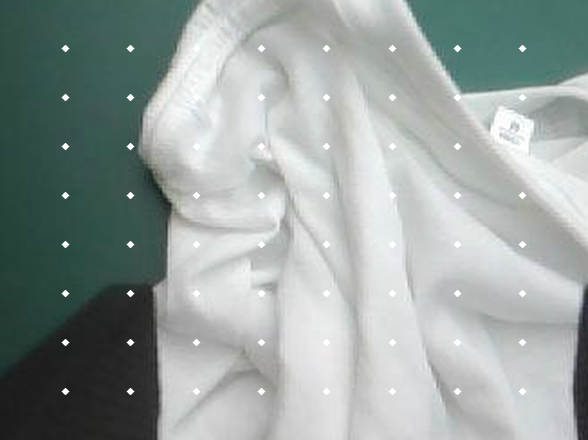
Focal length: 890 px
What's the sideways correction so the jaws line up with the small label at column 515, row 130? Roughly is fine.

5 centimetres right

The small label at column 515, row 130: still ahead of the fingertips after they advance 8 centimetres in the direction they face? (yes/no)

yes

